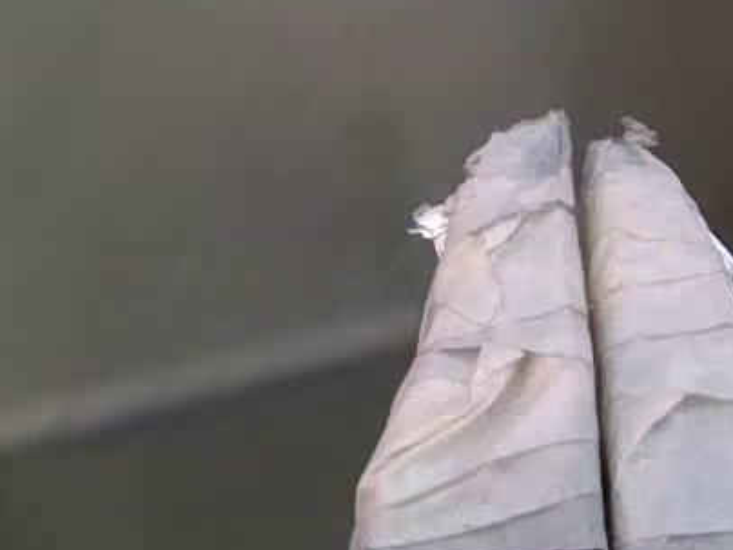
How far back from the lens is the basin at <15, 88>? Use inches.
17.4 inches.
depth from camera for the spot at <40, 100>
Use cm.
44.7 centimeters.
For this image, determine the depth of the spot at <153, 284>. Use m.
0.481 meters.
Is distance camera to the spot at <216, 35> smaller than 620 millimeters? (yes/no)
Yes.
